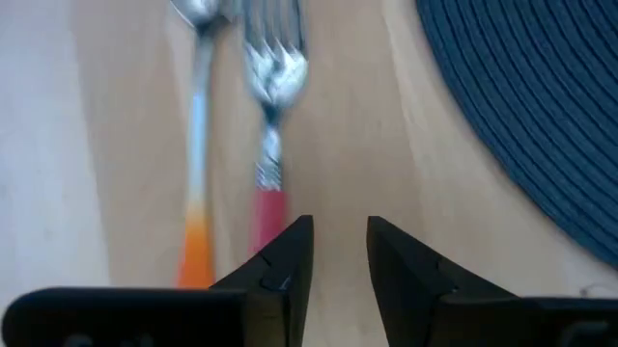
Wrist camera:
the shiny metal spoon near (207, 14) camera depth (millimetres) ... 135
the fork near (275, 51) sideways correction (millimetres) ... left 26
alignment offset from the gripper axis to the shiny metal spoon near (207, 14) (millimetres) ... left 56, up 75
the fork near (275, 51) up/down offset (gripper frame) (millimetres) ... up 60
